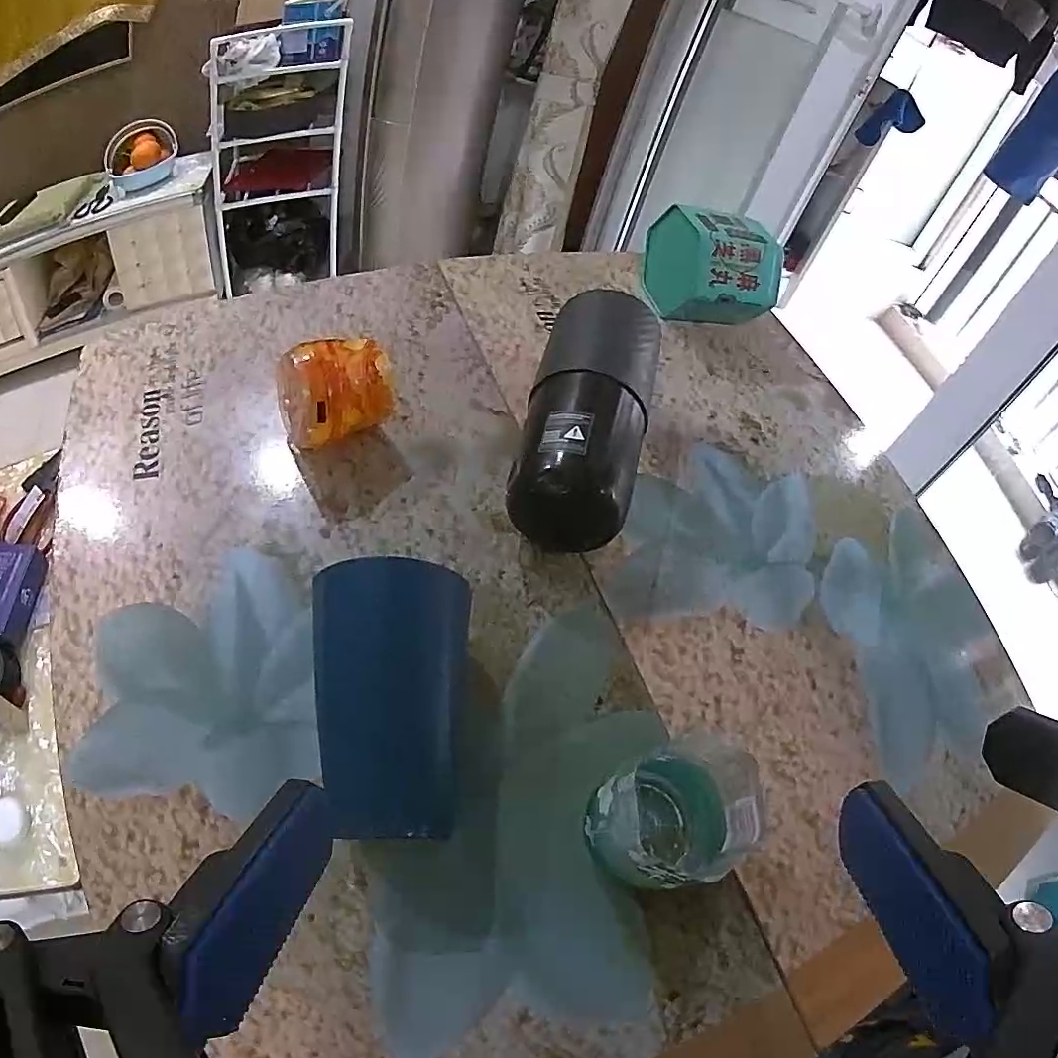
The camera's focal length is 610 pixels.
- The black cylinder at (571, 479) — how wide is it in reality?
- around 6.6 cm
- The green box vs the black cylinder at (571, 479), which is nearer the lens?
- the black cylinder
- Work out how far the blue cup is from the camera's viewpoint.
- around 23.3 cm
